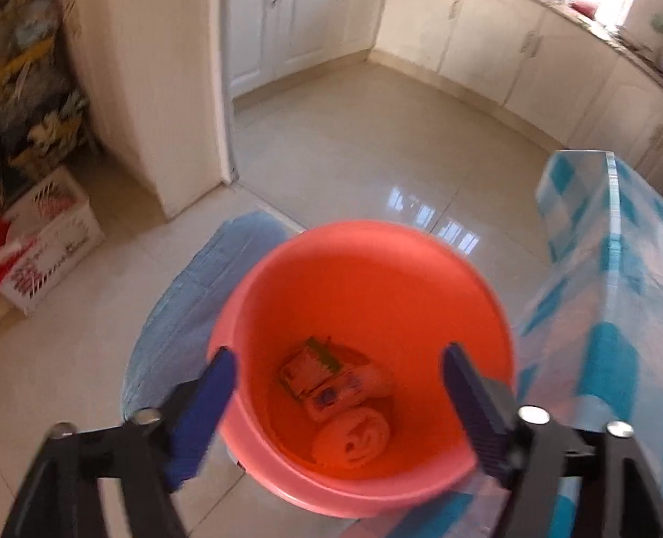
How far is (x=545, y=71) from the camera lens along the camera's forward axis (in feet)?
3.765

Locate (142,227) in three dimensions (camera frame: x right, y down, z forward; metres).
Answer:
(-0.552, -0.120, 0.839)

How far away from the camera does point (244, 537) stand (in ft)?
1.511

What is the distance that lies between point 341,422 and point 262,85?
50.65 inches

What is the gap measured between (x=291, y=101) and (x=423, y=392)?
132.6 cm

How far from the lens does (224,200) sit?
3.066ft

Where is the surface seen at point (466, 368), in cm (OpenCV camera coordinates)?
(4.1, 3.1, 9.2)

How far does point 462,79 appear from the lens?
4.834ft

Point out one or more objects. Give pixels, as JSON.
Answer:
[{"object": "white crate", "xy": [50, 241]}]

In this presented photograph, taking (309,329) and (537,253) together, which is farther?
(537,253)

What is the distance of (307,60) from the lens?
4.233 ft

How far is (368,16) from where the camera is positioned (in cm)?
138.2

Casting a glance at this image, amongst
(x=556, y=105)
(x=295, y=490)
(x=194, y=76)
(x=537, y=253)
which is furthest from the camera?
(x=556, y=105)

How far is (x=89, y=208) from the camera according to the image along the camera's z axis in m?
0.697

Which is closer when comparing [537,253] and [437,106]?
[537,253]

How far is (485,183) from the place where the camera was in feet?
3.846

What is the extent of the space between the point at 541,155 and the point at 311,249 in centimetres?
173.8

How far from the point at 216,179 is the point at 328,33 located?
96.4 cm
